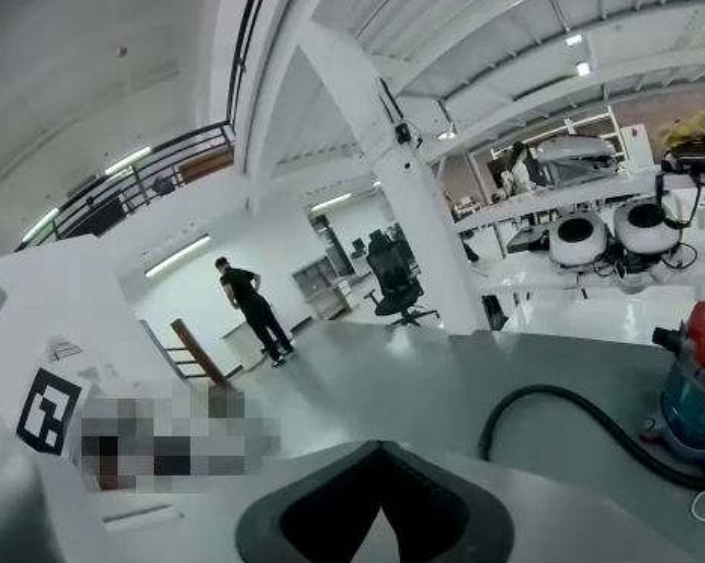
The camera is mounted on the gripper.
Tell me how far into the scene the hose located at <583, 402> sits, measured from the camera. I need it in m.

0.535

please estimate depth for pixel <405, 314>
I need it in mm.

2558

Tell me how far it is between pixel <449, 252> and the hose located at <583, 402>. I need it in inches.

41.0

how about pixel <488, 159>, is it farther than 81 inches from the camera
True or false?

true

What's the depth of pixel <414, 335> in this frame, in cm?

181.4

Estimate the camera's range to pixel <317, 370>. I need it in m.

2.147

